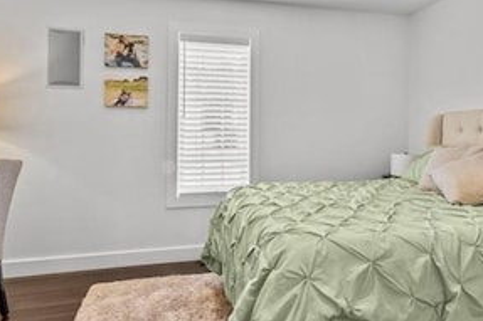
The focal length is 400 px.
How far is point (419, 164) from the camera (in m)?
3.233
